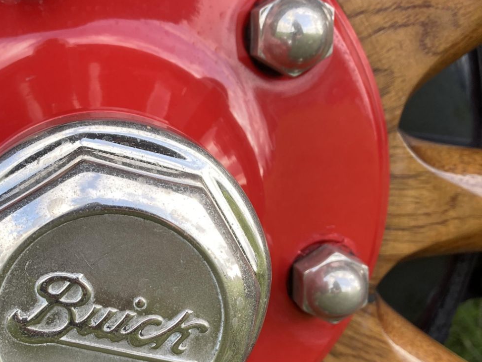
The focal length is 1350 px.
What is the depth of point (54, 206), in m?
0.329
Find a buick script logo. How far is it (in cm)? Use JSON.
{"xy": [102, 323], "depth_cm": 34.5}
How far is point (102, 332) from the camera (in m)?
0.347
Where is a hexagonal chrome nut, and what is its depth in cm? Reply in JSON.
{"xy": [104, 280], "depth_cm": 34.0}
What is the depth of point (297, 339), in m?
0.409
